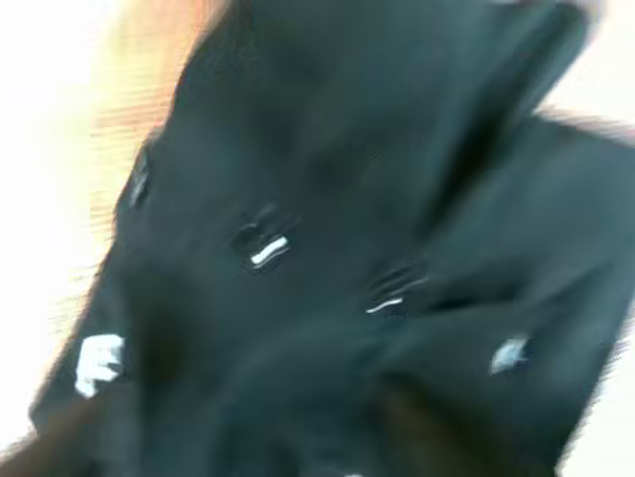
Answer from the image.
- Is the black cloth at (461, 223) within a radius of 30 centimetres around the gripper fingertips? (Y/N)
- Y
